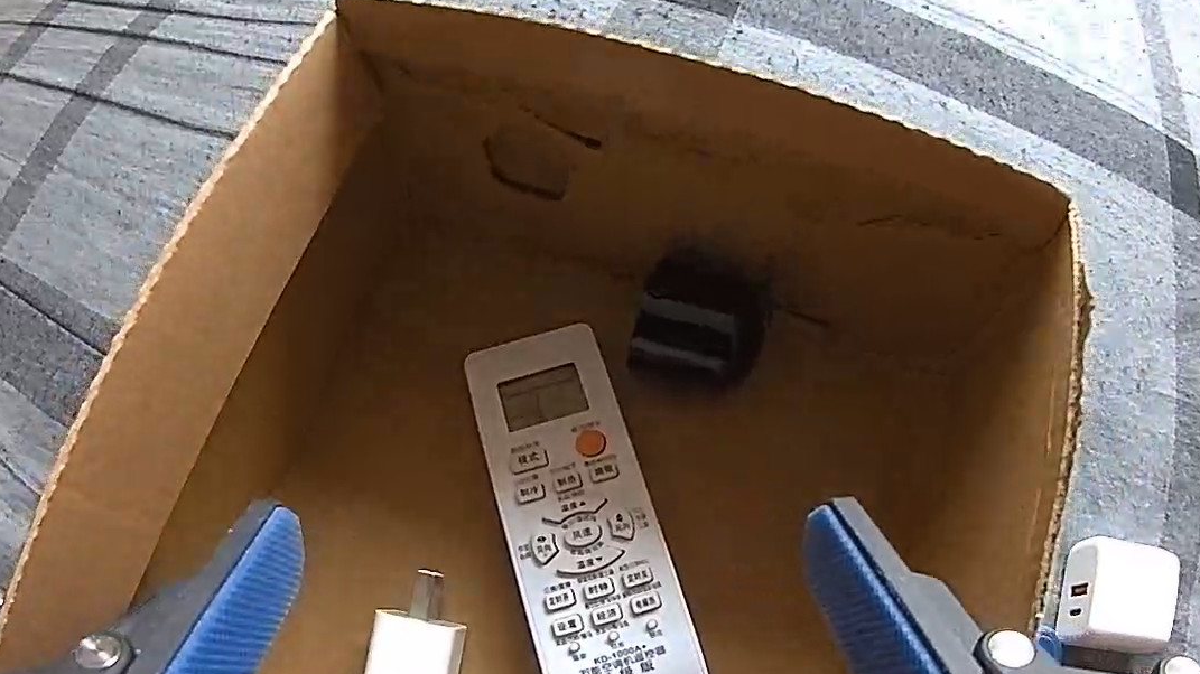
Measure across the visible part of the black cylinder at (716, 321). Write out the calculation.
Real span ≈ 4.4 cm
Edge pixels: (639, 301), (765, 334)
Span in pixels = √((765 − 639)² + (334 − 301)²) = 130 px
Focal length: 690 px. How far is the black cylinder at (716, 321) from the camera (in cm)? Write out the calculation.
Distance = focal length × real span ÷ span in pixels = 690 × 4.4 ÷ 130 = 23.4 cm
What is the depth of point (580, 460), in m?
0.219
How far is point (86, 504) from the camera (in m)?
0.139
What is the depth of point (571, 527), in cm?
20.6
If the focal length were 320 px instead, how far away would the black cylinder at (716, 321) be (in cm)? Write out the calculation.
Distance = focal length × real span ÷ span in pixels = 320 × 4.4 ÷ 130 = 10.8 cm
